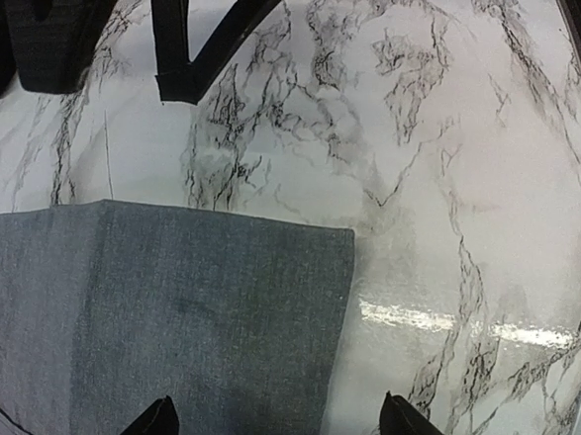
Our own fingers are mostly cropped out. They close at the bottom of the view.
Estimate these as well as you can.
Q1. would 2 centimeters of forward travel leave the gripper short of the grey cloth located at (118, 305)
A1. Yes

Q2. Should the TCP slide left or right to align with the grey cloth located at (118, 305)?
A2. Left

